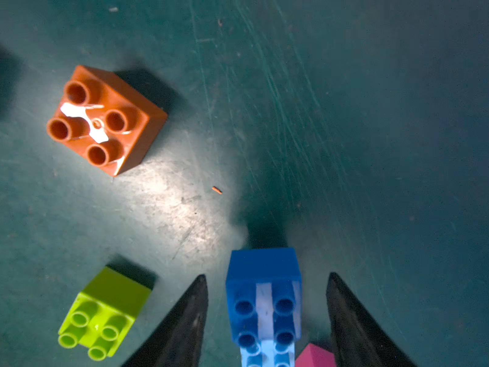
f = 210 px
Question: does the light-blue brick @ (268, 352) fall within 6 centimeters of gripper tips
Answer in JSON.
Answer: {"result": true}

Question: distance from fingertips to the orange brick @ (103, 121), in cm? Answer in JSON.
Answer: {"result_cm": 10.3}

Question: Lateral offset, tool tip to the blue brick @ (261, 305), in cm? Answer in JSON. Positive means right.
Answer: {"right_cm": -0.5}

